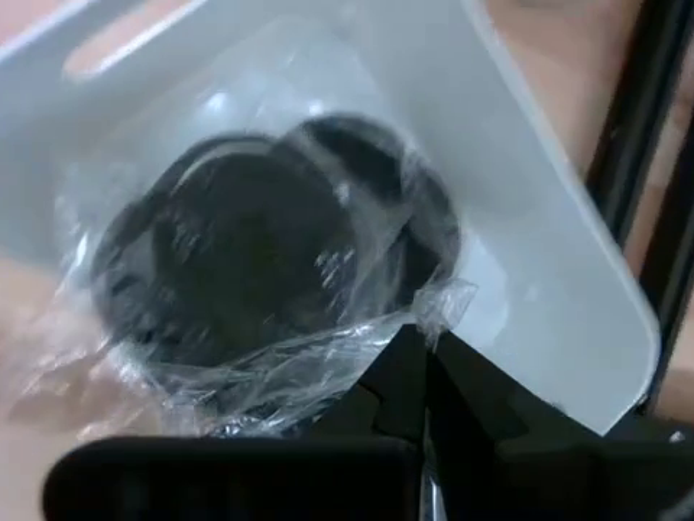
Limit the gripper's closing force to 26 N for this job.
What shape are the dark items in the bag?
Round
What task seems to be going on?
Moving a bag into or out of a bin
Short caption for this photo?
Gripper holding a clear plastic bag
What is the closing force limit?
The closing force limit is 26 N.
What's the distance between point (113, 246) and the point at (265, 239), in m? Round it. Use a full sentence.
Measured in 3D, the distance from point (113, 246) to the point at (265, 239) is 0.05 metres.
